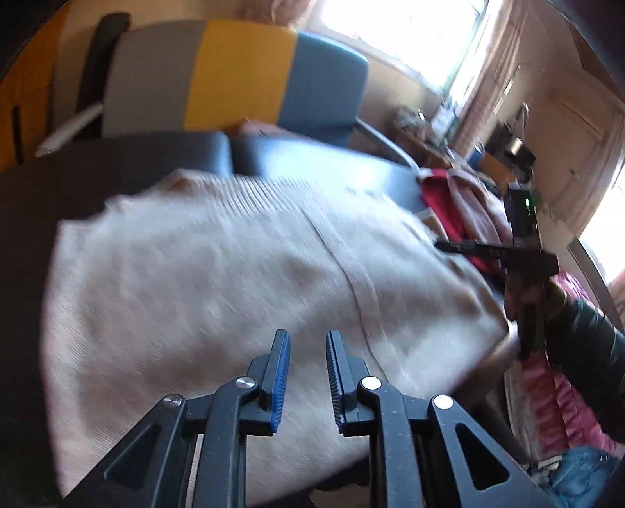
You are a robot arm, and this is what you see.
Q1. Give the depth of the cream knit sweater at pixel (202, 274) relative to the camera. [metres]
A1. 0.179 metres

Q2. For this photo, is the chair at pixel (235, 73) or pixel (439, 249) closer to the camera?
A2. pixel (439, 249)

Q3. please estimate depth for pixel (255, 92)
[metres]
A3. 0.772 metres

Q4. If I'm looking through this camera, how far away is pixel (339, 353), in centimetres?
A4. 9.9 centimetres

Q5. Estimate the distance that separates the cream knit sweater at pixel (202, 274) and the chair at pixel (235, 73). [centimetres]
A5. 96.2 centimetres

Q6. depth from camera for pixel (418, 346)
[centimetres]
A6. 19.6 centimetres

